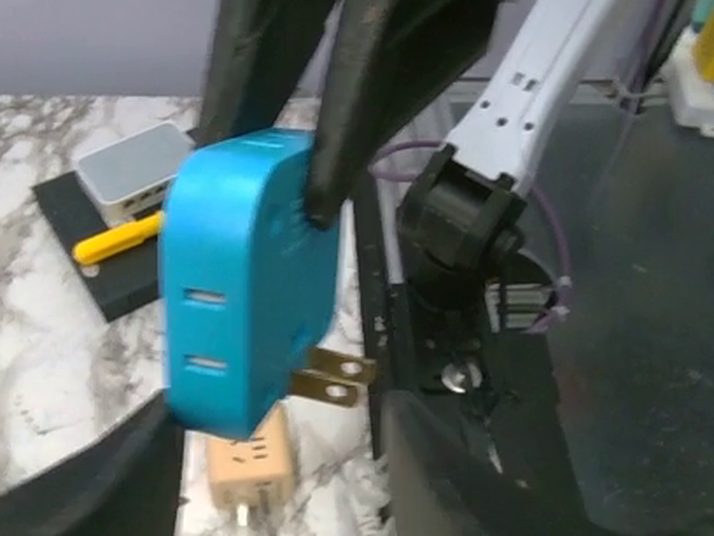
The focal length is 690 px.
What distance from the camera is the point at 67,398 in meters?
0.517

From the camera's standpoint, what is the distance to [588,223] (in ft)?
2.250

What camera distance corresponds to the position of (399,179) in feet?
2.281

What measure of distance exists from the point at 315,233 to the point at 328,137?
2.2 cm

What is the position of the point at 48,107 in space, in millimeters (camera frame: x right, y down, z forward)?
(-330, -171, 725)

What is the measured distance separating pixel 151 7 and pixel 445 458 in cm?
71.7

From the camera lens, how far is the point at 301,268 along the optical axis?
139 mm

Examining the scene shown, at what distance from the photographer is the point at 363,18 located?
0.431 ft

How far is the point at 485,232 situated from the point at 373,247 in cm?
17.9

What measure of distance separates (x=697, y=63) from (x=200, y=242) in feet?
2.704

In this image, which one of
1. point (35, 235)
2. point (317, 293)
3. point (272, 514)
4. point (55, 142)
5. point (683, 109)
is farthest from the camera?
point (683, 109)

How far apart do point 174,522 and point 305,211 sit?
0.215 ft

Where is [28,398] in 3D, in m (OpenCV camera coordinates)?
(-0.256, 0.101, 0.513)

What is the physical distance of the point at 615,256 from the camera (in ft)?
2.171

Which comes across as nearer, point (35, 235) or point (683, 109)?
point (35, 235)

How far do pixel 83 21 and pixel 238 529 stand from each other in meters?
0.547

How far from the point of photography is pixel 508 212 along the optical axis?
1.598 ft

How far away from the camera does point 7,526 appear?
0.241 feet

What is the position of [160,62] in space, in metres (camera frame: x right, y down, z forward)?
(-0.218, -0.226, 0.763)

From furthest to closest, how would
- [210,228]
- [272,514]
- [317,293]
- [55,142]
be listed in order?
[55,142], [272,514], [317,293], [210,228]

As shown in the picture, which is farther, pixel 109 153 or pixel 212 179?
pixel 109 153

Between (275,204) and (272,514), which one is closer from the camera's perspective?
(275,204)

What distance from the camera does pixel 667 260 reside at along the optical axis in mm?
665
